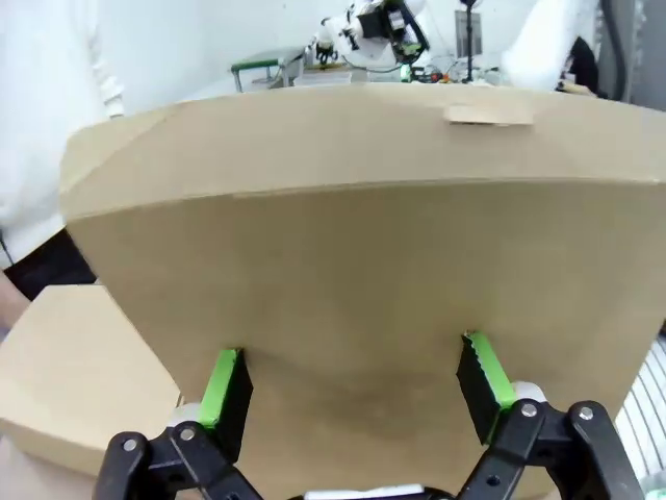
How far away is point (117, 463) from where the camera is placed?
0.258 feet

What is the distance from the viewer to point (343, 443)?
0.164 meters

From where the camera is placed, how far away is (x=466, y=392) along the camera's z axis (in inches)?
4.81

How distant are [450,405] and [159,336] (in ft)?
0.394

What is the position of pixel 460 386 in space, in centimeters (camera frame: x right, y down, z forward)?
(5.1, 4.8, 13.0)

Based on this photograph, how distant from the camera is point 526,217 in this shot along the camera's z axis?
99mm

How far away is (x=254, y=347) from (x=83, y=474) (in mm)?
280

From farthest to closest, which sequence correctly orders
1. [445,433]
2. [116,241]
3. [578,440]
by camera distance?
1. [445,433]
2. [116,241]
3. [578,440]

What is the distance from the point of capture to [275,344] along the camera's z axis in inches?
5.05

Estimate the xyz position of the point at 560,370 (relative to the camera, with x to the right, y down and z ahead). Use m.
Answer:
(0.103, 0.049, 0.138)

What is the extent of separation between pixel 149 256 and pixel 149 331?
0.035 m

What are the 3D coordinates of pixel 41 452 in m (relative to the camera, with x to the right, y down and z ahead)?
(-0.263, 0.181, 0.245)

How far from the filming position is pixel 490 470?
0.071m

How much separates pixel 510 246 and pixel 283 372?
91mm

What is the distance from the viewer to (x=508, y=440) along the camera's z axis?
79mm

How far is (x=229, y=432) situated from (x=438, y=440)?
106mm

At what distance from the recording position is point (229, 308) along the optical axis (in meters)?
0.119

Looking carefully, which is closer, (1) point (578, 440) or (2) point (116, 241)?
(1) point (578, 440)

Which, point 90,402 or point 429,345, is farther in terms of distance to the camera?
point 90,402

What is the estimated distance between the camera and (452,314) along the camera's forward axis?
0.120 metres

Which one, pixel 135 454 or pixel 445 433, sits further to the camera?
pixel 445 433

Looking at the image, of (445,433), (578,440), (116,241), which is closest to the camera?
(578,440)
